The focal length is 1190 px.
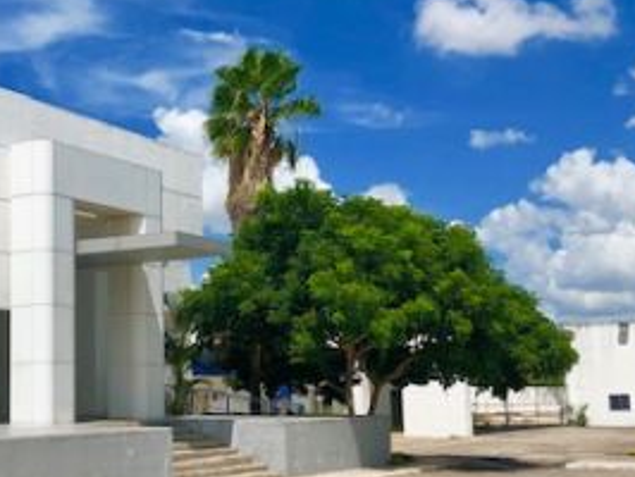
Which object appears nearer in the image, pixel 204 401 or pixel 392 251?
pixel 392 251

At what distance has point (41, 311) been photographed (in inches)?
910

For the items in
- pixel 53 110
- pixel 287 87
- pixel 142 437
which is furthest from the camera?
pixel 287 87

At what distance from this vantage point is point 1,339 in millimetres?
30881

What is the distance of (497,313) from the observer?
29.8m

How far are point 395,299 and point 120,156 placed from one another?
25.2 ft

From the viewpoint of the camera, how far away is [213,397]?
50.3 meters

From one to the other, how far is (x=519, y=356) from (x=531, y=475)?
12.2 feet

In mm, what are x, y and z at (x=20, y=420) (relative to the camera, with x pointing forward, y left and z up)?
(23236, 5935, -3657)

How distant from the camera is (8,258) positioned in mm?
23783

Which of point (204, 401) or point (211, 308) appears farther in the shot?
point (204, 401)

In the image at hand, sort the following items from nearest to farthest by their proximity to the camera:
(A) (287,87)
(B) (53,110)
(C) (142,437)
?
(C) (142,437)
(B) (53,110)
(A) (287,87)

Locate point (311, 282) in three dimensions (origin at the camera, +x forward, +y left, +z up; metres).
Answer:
(27.63, 0.15, -1.03)

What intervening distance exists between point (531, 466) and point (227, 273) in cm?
1001

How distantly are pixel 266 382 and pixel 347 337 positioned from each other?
456 centimetres

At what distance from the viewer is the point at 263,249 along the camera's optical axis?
100ft

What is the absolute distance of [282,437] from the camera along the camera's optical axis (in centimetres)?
2655

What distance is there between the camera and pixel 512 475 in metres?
28.9

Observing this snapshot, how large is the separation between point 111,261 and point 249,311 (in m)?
4.14

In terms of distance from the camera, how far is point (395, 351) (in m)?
30.7

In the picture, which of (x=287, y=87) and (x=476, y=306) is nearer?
(x=476, y=306)

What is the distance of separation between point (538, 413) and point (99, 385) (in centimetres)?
4537

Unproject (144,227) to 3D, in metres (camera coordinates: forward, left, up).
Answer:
(26.54, 3.89, 0.24)
